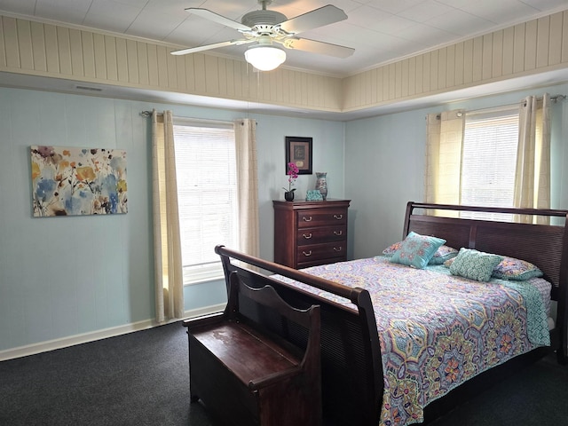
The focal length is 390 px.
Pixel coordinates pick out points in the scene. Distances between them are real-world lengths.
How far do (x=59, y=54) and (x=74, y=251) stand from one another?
164cm

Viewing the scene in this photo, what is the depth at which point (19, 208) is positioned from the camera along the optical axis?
128 inches

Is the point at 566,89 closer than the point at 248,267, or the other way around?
the point at 566,89

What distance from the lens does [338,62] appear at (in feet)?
13.3

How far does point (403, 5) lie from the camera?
8.80ft

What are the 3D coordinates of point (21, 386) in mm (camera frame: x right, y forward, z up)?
(-1881, 2809, -1244)

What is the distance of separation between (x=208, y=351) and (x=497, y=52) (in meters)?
3.15

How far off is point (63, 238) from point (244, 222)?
5.78 feet

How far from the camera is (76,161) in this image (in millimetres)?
3422

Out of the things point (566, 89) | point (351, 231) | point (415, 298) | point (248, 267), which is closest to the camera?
point (415, 298)

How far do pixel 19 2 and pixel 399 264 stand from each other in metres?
3.50

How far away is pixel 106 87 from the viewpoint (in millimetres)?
3248

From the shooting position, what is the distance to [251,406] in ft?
6.16

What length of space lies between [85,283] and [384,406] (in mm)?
2852

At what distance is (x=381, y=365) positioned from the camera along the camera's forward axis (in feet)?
6.10

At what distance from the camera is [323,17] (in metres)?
2.02

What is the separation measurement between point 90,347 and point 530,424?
337cm

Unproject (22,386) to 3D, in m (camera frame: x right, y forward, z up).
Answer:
(-1.87, 2.81, -1.24)

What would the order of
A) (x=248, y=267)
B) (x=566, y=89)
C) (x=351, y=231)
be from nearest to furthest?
1. (x=566, y=89)
2. (x=248, y=267)
3. (x=351, y=231)

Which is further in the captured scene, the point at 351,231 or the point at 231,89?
the point at 351,231

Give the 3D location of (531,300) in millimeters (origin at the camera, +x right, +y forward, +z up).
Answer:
(1748, 2770, -618)

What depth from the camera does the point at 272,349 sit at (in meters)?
2.23

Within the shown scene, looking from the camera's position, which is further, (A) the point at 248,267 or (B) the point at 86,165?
(A) the point at 248,267
